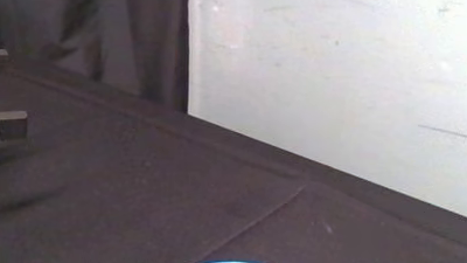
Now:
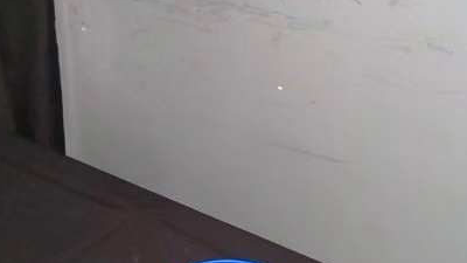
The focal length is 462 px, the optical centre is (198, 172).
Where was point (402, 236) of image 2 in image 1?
out of view
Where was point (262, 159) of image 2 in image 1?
[412, 144]
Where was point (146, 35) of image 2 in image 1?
[286, 12]
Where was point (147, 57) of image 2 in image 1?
[285, 35]
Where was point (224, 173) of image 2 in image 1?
[365, 159]
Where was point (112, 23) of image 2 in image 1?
[248, 1]
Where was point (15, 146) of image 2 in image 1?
[168, 116]
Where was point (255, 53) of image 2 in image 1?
[415, 25]
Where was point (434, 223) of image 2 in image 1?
out of view
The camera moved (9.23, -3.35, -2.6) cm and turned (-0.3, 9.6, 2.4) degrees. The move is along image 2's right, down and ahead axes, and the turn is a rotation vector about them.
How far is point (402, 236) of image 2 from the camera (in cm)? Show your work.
Same point in image 1: out of view, so can't triangulate
Depth by eye ≈ 64.9 cm
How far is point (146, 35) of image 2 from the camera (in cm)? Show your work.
Same point in image 1: (286, 12)
Lens distortion: small
Corrected for the turn = (286, 12) rotated by (0.3, -9.6, -2.4) degrees = (201, 10)
Shift in x = 201 − 146 = 55 px
Pixels from centre = 201 − 198 = 3 px
Depth = (focal length × move right − pixels from centre × move ahead) ÷ shift = (462 × 9.23 − 3 × (-2.6)) ÷ 55 = (4264.26 − (-7.8)) ÷ 55 = 4272.06 ÷ 55 = 77.7 cm
